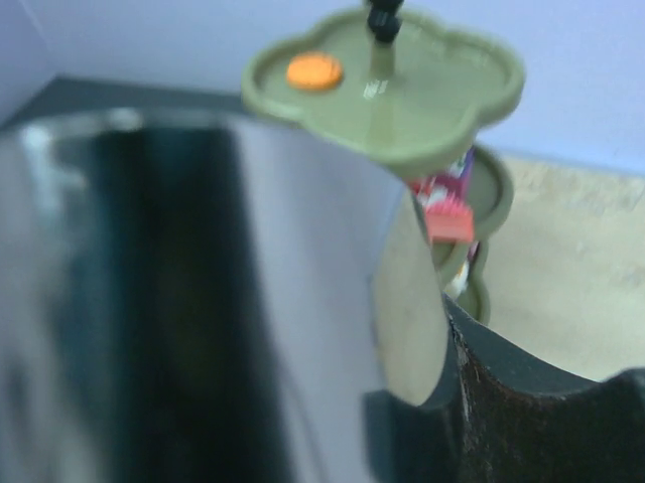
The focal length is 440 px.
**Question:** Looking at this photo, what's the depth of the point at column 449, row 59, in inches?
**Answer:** The camera is 13.0 inches from the point at column 449, row 59.

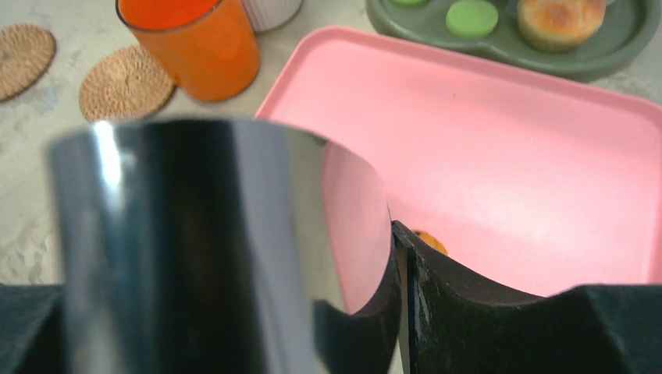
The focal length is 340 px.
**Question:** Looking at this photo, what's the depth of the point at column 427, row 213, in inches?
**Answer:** The camera is 9.7 inches from the point at column 427, row 213.

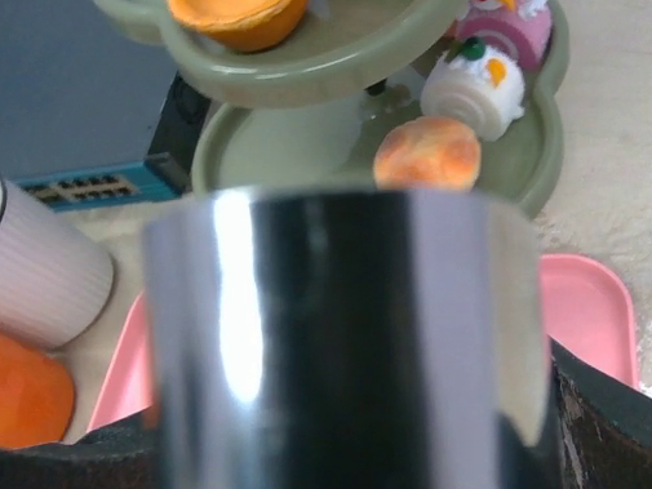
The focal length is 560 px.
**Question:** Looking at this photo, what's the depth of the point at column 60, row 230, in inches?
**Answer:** The camera is 15.3 inches from the point at column 60, row 230.

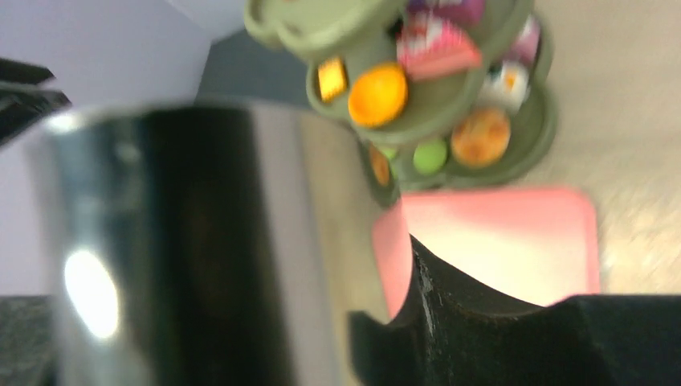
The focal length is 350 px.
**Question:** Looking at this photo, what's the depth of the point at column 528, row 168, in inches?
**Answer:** The camera is 14.7 inches from the point at column 528, row 168.

